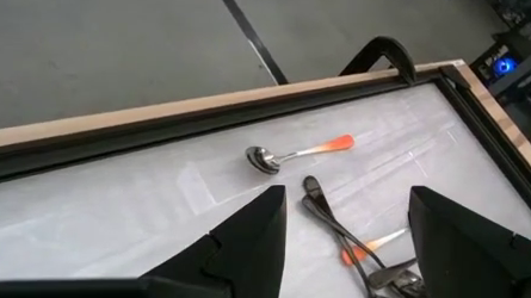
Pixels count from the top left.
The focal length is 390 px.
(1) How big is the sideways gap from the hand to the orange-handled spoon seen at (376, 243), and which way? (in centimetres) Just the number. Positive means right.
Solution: +5.8
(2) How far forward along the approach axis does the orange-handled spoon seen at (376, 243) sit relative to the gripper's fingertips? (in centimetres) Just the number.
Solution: 26.2
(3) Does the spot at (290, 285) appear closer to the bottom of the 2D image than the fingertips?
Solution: yes
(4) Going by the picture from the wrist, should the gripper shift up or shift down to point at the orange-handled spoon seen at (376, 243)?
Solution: down
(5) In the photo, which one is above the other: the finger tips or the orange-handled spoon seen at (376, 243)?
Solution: the finger tips
